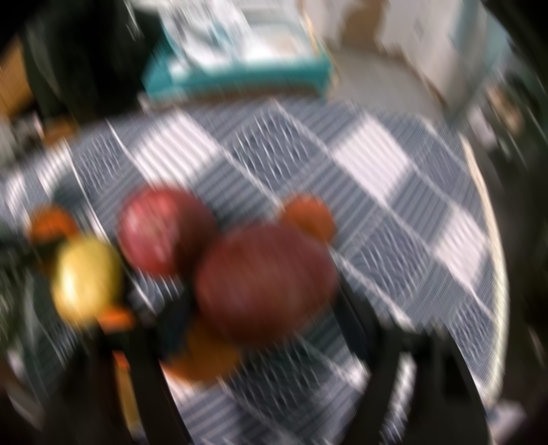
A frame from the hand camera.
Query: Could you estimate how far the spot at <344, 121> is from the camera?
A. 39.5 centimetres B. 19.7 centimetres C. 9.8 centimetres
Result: B
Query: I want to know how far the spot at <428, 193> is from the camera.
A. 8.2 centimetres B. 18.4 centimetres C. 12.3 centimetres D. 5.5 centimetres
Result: B
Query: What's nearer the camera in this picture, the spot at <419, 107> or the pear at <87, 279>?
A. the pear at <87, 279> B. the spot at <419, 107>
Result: A
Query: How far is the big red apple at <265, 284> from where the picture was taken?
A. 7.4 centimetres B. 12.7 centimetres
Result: A
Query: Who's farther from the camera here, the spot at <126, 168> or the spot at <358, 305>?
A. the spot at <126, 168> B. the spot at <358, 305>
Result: A
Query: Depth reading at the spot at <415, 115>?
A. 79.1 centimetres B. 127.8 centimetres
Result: A
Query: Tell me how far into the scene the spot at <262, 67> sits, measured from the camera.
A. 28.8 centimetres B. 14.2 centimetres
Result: A
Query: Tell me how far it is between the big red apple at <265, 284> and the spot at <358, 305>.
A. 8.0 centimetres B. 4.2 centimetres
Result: B
